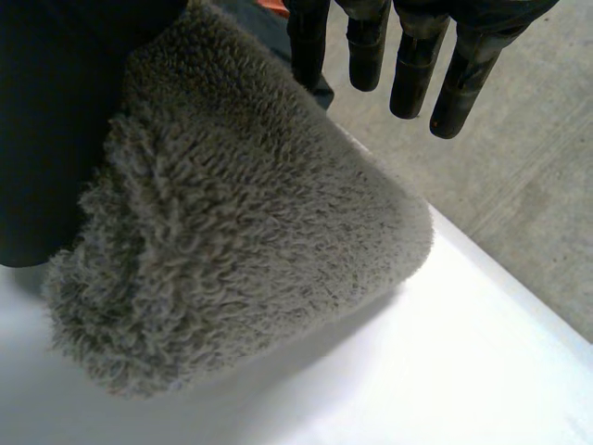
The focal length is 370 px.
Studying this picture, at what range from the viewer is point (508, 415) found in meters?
0.184

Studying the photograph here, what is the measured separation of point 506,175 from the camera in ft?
1.852

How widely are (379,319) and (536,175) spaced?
490mm

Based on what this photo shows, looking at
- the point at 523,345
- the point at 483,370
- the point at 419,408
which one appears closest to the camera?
the point at 419,408

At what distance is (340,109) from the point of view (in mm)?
773

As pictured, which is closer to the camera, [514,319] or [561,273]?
[514,319]

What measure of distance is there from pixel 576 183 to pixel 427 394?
503mm

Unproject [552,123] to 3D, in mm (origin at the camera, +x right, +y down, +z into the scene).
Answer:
(380, -141, 530)

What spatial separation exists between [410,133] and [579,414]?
1.694ft

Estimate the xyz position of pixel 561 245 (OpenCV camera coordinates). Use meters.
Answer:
(0.381, 0.036, 0.513)

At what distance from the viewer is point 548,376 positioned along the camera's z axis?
26.2 centimetres

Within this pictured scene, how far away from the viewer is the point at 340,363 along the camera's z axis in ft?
0.469

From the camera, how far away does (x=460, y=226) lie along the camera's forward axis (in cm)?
60.3

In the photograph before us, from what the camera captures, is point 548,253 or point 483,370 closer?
point 483,370

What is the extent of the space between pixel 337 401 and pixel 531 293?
0.511m

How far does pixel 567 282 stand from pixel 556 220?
0.289 ft

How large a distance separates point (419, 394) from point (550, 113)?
1.805ft

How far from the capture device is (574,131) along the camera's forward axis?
51.3cm

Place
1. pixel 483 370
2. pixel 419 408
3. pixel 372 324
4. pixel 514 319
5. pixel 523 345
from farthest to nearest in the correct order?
pixel 514 319
pixel 523 345
pixel 483 370
pixel 372 324
pixel 419 408

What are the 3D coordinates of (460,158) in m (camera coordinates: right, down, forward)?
(0.281, -0.103, 0.610)

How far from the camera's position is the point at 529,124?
0.549 meters

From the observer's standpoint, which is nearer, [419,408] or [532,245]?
[419,408]

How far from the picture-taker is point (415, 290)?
24.4 centimetres
